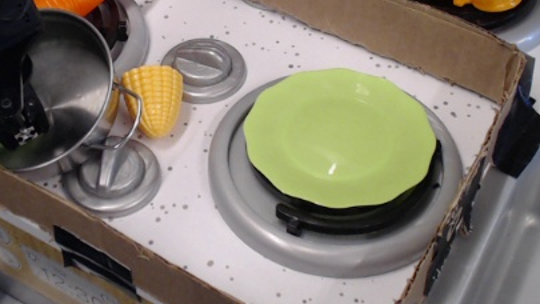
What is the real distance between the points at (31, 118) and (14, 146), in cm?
2.8
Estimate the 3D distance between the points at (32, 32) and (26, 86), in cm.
2.7
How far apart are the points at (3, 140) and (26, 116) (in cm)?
2.0
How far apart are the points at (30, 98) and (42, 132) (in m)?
0.048
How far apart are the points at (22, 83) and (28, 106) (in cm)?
1.2
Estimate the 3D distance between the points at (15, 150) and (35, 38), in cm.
7.0
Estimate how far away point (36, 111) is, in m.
0.412
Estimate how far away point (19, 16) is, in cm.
38.7
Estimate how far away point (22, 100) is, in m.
0.400
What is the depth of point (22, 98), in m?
0.400
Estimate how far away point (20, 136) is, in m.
0.397
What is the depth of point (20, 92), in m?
0.388
